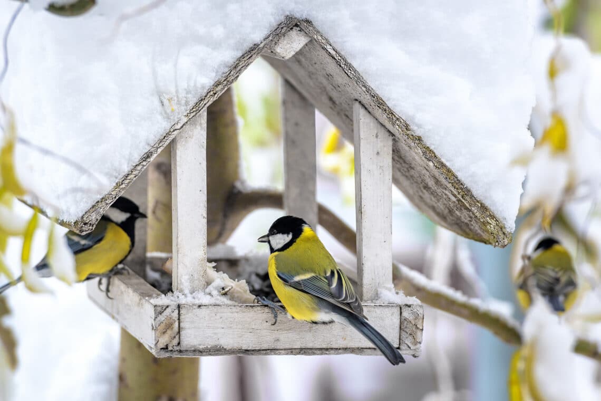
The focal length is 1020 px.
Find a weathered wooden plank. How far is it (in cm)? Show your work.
Pixel: (279, 335)
Endpoints: (181, 329), (398, 329)
Size in pixels = 398 − 181 = 217 px
True size ≈ 14.9 cm
Depth = focal length × true size ÷ size in pixels = 1020 × 14.9 ÷ 217 = 70.0 cm
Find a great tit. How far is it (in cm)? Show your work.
Pixel: (316, 282)
Endpoints: (270, 228), (392, 363)
Size in pixels = √((392 − 270)² + (363 − 228)²) = 182 px
True size ≈ 13.3 cm
Depth = focal length × true size ÷ size in pixels = 1020 × 13.3 ÷ 182 = 74.5 cm
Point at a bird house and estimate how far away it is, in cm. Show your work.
Pixel: (374, 209)
Endpoints: (130, 332), (407, 125)
Size in pixels = √((407 − 130)² + (332 − 125)²) = 346 px
True size ≈ 24.3 cm
Depth = focal length × true size ÷ size in pixels = 1020 × 24.3 ÷ 346 = 71.6 cm
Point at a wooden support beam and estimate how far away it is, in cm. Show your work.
Pixel: (372, 202)
Endpoints: (369, 112), (376, 297)
Size in pixels = √((376 − 369)² + (297 − 112)²) = 185 px
True size ≈ 13.3 cm
Depth = focal length × true size ÷ size in pixels = 1020 × 13.3 ÷ 185 = 73.3 cm
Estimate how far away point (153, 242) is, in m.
0.978
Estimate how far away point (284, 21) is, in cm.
68.9
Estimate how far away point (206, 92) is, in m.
0.675
